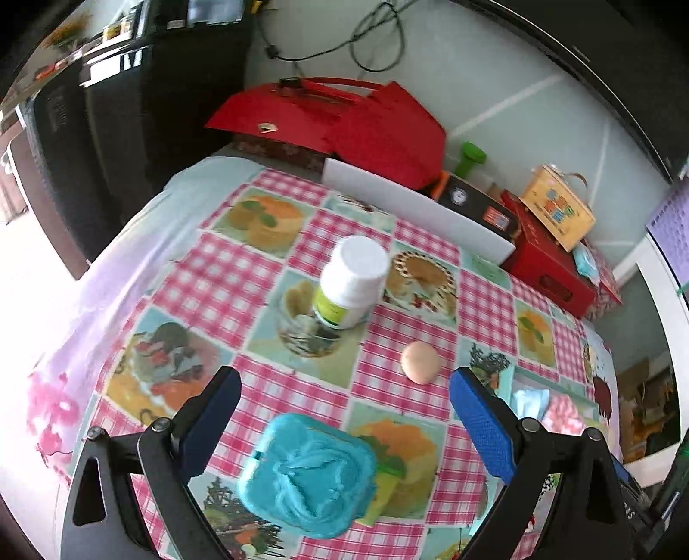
measured depth of pixel (192, 148) (cm) = 49.8
pixel (185, 116) distance from viewpoint (cm) = 41.3
distance from camera to pixel (165, 309) (cm) = 24.6
